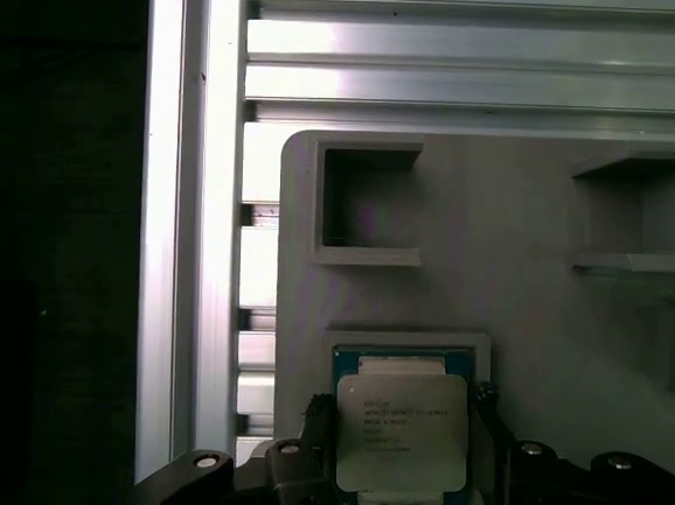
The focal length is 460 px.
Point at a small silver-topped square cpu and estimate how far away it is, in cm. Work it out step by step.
Pixel: (403, 422)
Edges: (339, 432), (467, 432)
Size in the image = 467 - 339 = 128 px
True size ≈ 4.1 cm
Distance from the camera = focal length × true size / size in the image = 460 × 4.1 / 128 = 14.7 cm
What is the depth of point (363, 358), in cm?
15.2
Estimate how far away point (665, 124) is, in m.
0.182
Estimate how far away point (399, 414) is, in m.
0.149
